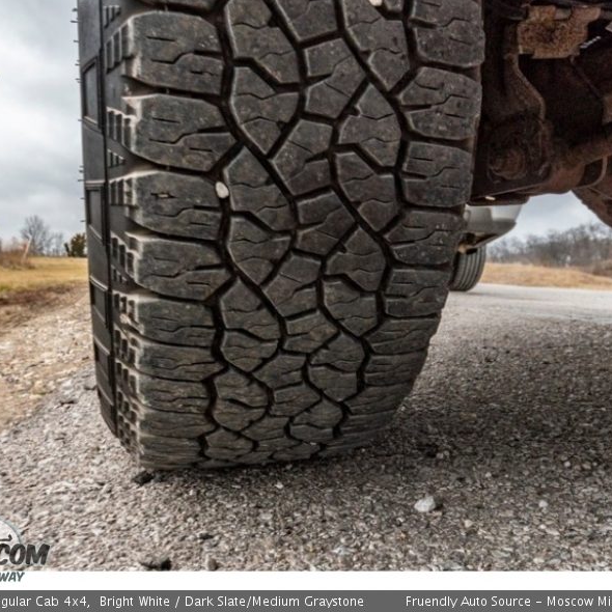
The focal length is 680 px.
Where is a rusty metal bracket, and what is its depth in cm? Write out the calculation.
Pixel: (554, 31)
Edges: (516, 42), (597, 17)
Span in pixels = √((597 - 516)² + (42 - 17)²) = 85 px
Actual span ≈ 8.0 cm
Depth = focal length × actual span / span in pixels = 680 × 8.0 / 85 = 64.0 cm
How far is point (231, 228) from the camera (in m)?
0.493
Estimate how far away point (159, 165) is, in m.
0.477
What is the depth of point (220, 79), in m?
0.469
